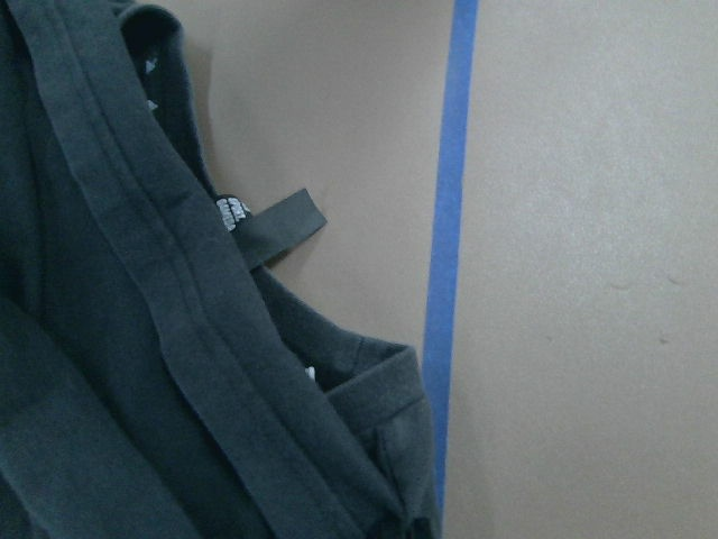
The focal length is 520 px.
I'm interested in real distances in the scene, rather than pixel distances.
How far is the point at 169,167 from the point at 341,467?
4.60 inches

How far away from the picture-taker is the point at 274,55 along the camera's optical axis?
0.225 metres

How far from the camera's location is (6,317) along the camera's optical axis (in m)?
0.176

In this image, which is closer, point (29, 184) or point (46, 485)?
point (46, 485)

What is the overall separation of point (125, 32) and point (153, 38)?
11mm

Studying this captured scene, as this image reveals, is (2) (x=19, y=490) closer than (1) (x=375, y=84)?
Yes

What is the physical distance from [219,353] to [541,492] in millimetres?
111

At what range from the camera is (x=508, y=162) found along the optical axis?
0.200 m

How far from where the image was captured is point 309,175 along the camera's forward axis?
20.6 centimetres

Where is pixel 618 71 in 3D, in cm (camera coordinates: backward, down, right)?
(-20.7, -7.8, 10.3)

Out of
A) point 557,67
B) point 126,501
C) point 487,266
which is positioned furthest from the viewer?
point 557,67

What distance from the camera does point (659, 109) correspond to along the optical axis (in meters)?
0.200

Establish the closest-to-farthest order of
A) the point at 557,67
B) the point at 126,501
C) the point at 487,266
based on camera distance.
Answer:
1. the point at 126,501
2. the point at 487,266
3. the point at 557,67

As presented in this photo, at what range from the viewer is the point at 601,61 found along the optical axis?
0.209 metres

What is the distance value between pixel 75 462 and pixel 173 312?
5.5cm

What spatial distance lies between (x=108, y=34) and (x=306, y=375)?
5.94 inches

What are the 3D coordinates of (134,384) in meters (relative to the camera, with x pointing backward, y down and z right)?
(-0.173, 0.039, -0.076)

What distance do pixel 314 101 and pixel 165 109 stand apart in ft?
0.203

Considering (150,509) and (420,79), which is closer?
(150,509)

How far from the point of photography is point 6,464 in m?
0.162

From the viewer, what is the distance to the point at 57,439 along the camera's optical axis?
0.542ft

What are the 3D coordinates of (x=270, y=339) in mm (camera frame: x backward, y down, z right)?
(-167, 23, -29)

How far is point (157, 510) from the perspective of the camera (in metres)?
0.161
